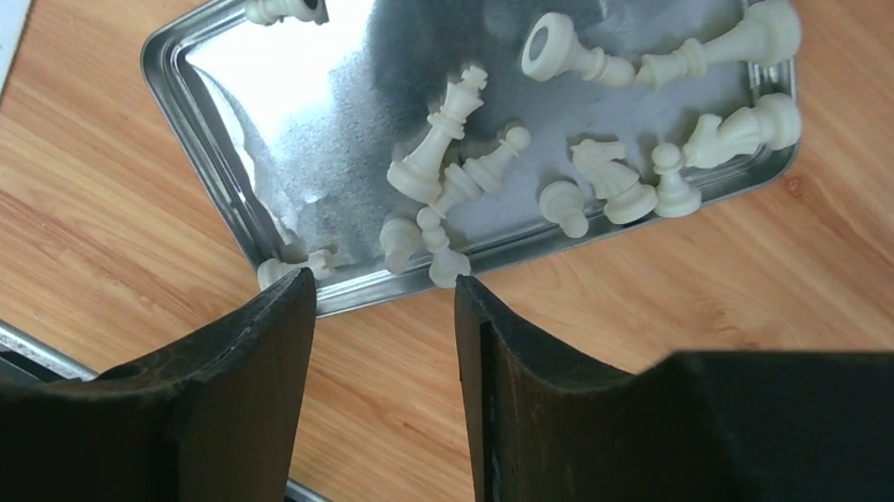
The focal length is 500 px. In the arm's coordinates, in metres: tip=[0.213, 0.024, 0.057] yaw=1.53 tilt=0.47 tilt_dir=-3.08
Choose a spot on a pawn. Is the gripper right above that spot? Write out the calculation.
Pawn: at (679, 197)
Where the gripper would land: (393, 226)
Offset right in the picture ~ 0.096 m
Offset up in the picture ~ 0.017 m
Picture right, in the arm's axes = (cos(yaw), sin(yaw)) = (cos(1.53), sin(1.53)) = (0.041, 0.999)
Picture up, in the arm's axes = (-sin(yaw), cos(yaw)) = (-0.999, 0.041)
Move = offset right * picture right + offset up * picture up = 0.096 * (0.041, 0.999) + 0.017 * (-0.999, 0.041) = (-0.013, 0.097) m
Target = tip + move = (0.213, 0.024) + (-0.013, 0.097) = (0.200, 0.121) m
Length of the move = sqrt((-0.013)**2 + 0.097**2) = 0.098 m
Lined up (within 0.02 m)? 0.098 >= 0.02, so no
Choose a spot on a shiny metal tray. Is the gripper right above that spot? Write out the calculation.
Shiny metal tray: at (297, 100)
Where the gripper would land: (393, 226)
Offset right in the picture ~ -0.033 m
Offset up in the picture ~ 0.047 m
Picture right, in the arm's axes = (cos(yaw), sin(yaw)) = (cos(1.53), sin(1.53)) = (0.041, 0.999)
Picture up, in the arm's axes = (-sin(yaw), cos(yaw)) = (-0.999, 0.041)
Move = offset right * picture right + offset up * picture up = -0.033 * (0.041, 0.999) + 0.047 * (-0.999, 0.041) = (-0.048, -0.031) m
Target = tip + move = (0.213, 0.024) + (-0.048, -0.031) = (0.165, -0.007) m
Length of the move = sqrt((-0.048)**2 + (-0.031)**2) = 0.057 m
Lined up (within 0.02 m)? 0.057 >= 0.02, so no
